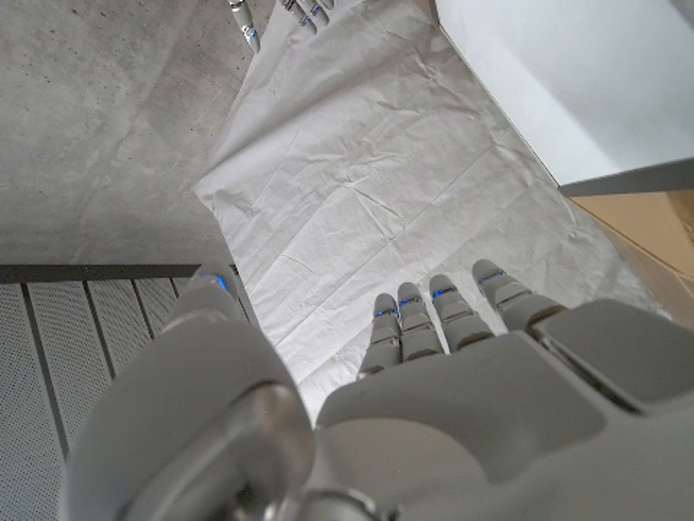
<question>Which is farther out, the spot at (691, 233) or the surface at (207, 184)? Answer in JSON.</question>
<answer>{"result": "surface at (207, 184)"}</answer>
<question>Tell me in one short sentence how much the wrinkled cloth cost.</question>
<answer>The photo doesn't show what the cloth cost, so I can't tell.</answer>
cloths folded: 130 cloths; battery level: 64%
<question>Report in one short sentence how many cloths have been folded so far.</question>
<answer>So far, 130 cloths have been folded.</answer>
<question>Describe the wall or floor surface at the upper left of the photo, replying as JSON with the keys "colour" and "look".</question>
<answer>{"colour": "grey", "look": "concrete-like"}</answer>
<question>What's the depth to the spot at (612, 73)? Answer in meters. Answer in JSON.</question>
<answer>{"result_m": 0.139}</answer>
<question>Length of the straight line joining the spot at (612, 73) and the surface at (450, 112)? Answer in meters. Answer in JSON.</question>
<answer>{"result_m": 0.650}</answer>
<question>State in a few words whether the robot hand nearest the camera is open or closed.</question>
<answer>Open, with fingers extended.</answer>
